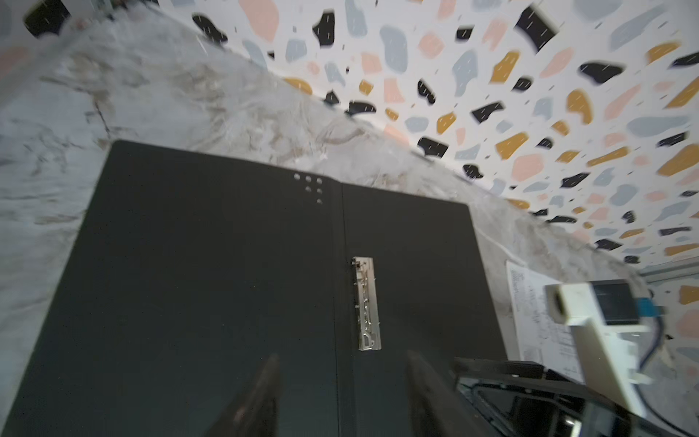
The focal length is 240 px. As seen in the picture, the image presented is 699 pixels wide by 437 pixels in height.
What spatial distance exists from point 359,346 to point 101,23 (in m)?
0.476

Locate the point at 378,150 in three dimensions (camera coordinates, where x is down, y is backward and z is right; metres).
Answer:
(-0.121, -0.401, 0.057)

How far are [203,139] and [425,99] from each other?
1.077 ft

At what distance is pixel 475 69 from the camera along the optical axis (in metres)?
0.344

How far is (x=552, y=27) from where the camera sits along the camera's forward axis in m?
0.293

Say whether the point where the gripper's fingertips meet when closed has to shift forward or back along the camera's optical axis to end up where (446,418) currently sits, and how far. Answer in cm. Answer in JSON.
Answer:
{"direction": "back", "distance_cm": 3.3}

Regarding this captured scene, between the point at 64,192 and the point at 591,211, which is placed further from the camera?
the point at 591,211

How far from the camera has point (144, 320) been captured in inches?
8.21

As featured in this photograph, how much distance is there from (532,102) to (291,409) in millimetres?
487

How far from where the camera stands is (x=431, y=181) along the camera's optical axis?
423 mm

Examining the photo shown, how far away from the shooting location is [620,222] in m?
0.499

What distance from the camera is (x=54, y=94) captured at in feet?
0.823

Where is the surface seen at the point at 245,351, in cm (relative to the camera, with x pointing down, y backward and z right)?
(10.5, -22.5, -9.0)

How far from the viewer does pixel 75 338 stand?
18.9 cm

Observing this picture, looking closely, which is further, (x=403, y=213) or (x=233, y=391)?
(x=403, y=213)

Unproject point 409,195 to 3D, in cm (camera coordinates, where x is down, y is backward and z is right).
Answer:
(-5.0, -38.9, 10.5)

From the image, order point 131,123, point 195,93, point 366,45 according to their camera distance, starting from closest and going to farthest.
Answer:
point 131,123
point 195,93
point 366,45

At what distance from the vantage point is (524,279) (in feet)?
1.371

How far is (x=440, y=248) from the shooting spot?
0.368 m

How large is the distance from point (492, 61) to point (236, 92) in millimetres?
352

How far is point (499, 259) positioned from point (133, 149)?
1.717 ft

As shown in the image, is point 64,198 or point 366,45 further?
point 366,45

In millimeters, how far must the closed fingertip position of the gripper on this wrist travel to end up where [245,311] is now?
173

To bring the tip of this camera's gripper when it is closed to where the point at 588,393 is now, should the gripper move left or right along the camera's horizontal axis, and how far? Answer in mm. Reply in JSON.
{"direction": "right", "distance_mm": 161}

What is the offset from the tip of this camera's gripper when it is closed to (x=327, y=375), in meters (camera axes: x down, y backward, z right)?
(0.085, -0.149, -0.016)

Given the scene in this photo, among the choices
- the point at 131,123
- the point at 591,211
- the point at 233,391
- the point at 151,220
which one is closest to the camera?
the point at 233,391

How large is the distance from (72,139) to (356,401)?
37.2 centimetres
